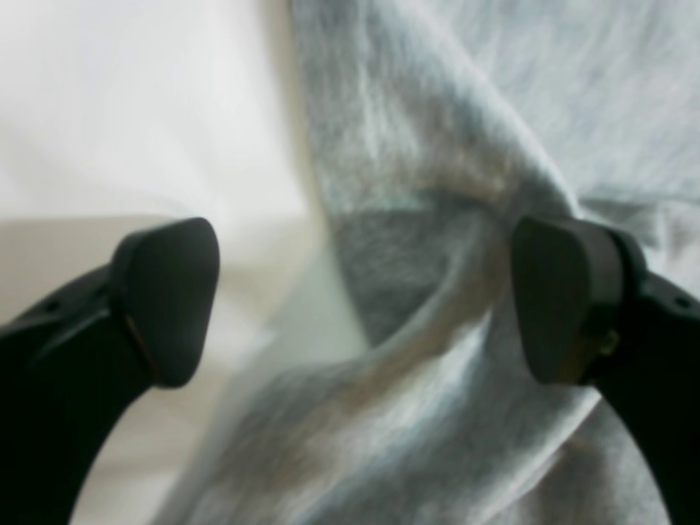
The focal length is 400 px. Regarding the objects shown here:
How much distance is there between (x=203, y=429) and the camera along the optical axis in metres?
0.137

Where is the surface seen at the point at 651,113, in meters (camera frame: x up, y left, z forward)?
(0.045, -0.091, 0.114)

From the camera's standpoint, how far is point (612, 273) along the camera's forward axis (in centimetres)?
6.7

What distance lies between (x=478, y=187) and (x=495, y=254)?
0.020m

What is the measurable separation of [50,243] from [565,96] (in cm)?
16.1

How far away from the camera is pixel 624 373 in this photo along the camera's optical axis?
6.8 centimetres

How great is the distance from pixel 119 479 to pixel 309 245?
106 mm

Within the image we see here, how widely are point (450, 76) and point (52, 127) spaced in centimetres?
11.6

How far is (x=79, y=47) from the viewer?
119mm

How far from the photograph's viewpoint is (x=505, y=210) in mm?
110

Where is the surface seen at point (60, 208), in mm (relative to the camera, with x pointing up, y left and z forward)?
(16, 87, 125)

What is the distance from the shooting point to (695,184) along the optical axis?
0.382 feet

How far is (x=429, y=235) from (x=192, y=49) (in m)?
0.092

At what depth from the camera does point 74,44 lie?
0.389 ft

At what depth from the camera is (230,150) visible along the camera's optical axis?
12.9 cm

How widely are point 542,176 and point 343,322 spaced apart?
0.230 feet

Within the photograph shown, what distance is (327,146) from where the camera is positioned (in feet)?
0.367

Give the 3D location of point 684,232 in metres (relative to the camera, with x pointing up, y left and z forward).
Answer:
(0.009, -0.105, 0.117)
